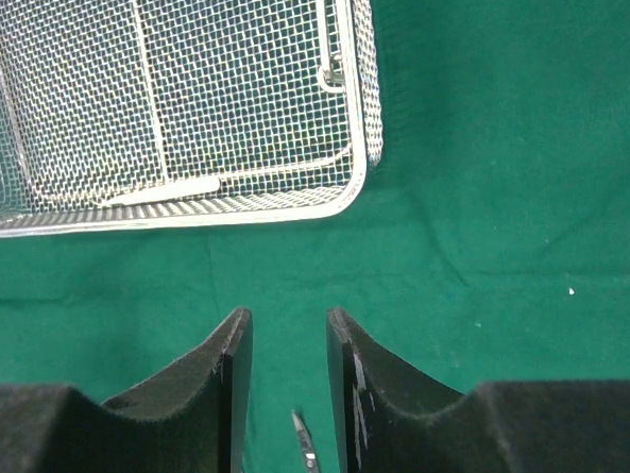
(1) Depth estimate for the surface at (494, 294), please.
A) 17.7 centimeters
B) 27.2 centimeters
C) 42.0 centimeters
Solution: B
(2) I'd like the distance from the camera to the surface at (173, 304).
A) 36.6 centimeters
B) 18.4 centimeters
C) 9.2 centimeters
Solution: A
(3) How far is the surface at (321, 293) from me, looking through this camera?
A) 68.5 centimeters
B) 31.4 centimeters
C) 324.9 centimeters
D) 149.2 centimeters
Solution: B
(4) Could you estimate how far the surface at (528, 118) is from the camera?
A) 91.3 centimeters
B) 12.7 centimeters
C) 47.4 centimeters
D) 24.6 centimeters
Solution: D
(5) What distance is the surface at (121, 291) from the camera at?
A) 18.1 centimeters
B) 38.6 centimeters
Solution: B
